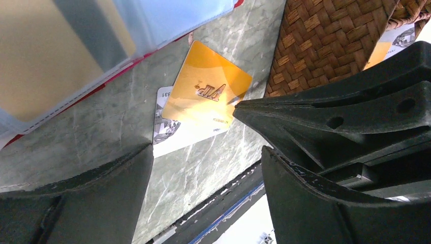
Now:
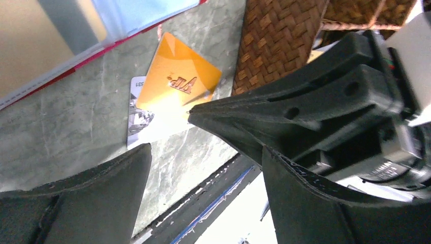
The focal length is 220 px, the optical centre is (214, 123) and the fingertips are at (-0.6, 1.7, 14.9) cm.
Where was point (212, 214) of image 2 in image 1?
[236, 213]
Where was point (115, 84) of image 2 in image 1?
[144, 94]
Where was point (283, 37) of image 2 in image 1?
[336, 40]
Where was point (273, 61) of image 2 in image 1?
[320, 65]
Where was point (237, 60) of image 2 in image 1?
[272, 63]
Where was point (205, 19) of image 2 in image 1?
[239, 21]
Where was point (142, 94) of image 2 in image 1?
[168, 104]
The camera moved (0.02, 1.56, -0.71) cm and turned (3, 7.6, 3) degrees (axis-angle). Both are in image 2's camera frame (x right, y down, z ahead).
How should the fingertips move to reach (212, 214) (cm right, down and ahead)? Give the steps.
Same point in image 1: (236, 213)
Lens distortion: small
Corrected for the turn = (236, 213) rotated by (-3, -7.6, -3) degrees = (212, 226)
Shift in y = 226 − 214 = 12 px
Pixels from centre = 226 − 123 = 103 px
Depth = (focal length × move down − pixels from centre × move ahead) ÷ shift = (220 × 1.56 − 103 × (-0.71)) ÷ 12 = (343.2 − (-73.13)) ÷ 12 = 416.33 ÷ 12 = 34.7 cm
Right of the camera = (x − centre x) × depth ÷ focal length = (212 − 214) × 34.7 ÷ 220 = -0.3 cm
Down from the camera = (y − centre y) × depth ÷ focal length = (214 − 123) × 34.7 ÷ 220 = 14.4 cm
From the fingertips = (right, down, depth) − fingertips = (-0.3, 14.4, 34.7) − (-0.6, 1.7, 14.9) = (0.3, 12.7, 19.8) cm
Between the fingers? no
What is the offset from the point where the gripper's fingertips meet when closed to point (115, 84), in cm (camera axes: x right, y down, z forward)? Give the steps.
Same point in image 1: (144, 94)
Lens distortion: small
Corrected for the turn = (144, 94) rotated by (-3, -7.6, -3) degrees = (109, 109)
Shift in y = 109 − 84 = 25 px
Pixels from centre = 109 − 123 = -14 px
Depth = (focal length × move down − pixels from centre × move ahead) ÷ shift = (220 × 1.56 − (-14) × (-0.71)) ÷ 25 = (343.2 − 9.94) ÷ 25 = 333.26 ÷ 25 = 13.3 cm
Right of the camera = (x − centre x) × depth ÷ focal length = (115 − 214) × 13.3 ÷ 220 = -6.0 cm
Down from the camera = (y − centre y) × depth ÷ focal length = (84 − 123) × 13.3 ÷ 220 = -2.4 cm
From the fingertips = (right, down, depth) − fingertips = (-6.0, -2.4, 13.3) − (-0.6, 1.7, 14.9) = (-5.4, -4.1, -1.6) cm
Between the fingers? no
